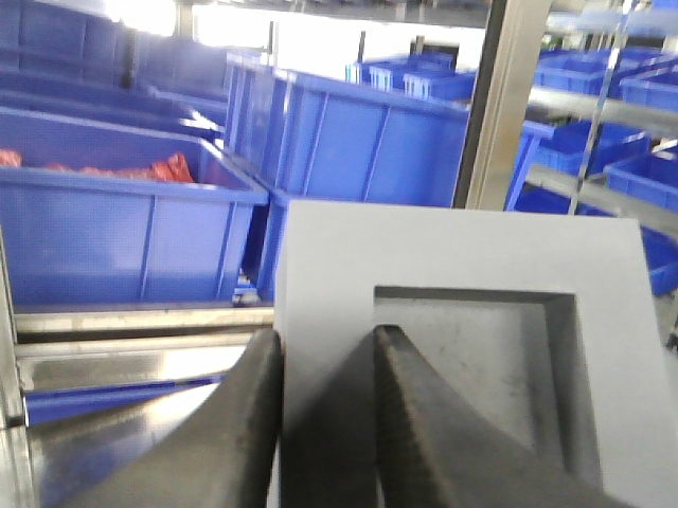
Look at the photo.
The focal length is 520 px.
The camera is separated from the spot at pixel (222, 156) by 35.3 inches.
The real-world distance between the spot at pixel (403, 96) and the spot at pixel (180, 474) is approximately 28.2 inches.
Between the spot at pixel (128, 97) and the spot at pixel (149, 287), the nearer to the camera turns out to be the spot at pixel (149, 287).
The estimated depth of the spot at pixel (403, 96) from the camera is 29.0 inches.
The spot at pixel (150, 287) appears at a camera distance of 27.5 inches.
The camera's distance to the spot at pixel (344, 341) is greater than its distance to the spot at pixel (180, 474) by 2.0 inches.
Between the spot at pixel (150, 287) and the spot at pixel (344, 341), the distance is 24.8 inches.
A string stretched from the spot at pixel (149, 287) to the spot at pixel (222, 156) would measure 11.4 inches.
